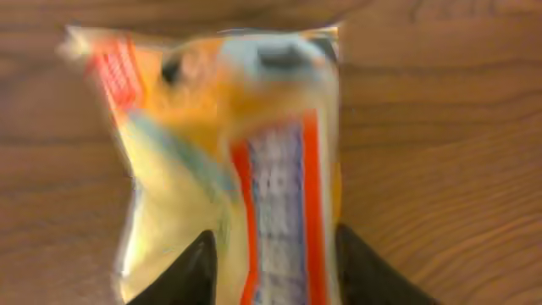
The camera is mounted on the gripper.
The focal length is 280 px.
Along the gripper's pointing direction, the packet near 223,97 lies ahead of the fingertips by 8 centimeters.
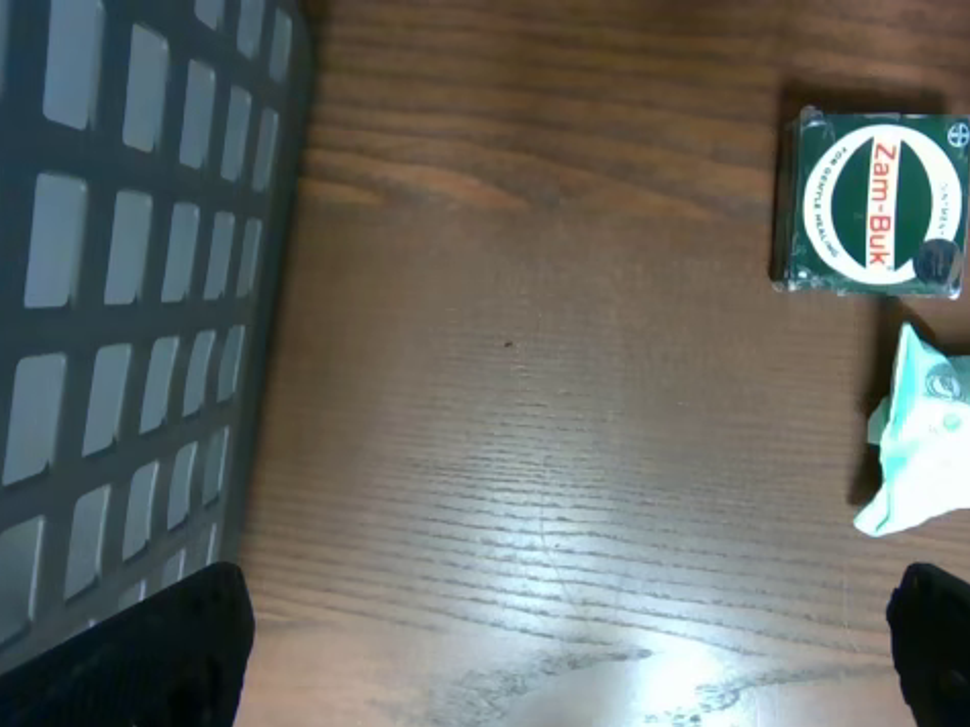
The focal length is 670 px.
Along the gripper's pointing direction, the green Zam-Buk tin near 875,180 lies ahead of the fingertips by 17 centimeters.
